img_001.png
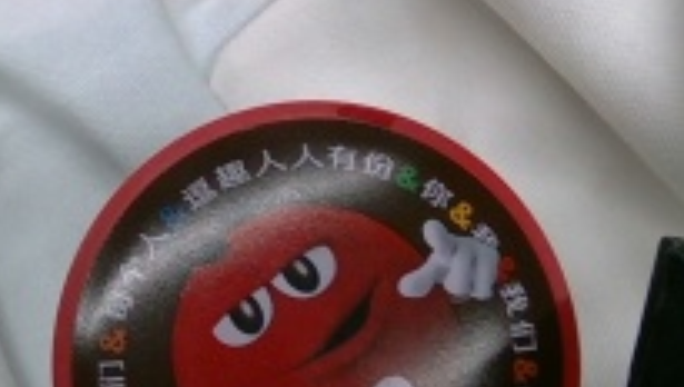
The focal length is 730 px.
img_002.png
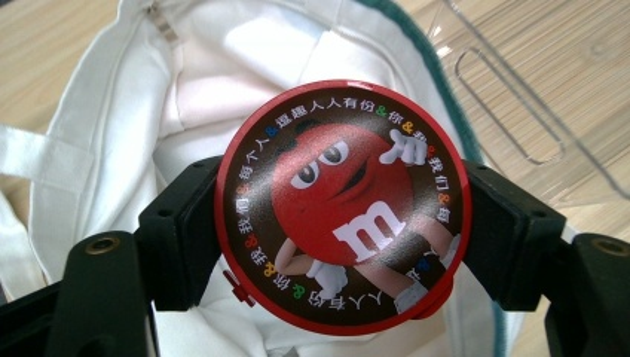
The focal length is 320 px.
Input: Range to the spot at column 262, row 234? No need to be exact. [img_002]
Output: Maybe 7 cm.
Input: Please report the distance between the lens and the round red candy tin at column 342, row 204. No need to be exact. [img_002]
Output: Estimated at 7 cm.
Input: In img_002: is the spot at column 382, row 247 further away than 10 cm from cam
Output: No.
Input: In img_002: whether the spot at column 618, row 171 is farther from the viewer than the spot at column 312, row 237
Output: Yes.
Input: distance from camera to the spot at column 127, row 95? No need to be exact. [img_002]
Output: Looks like 21 cm.
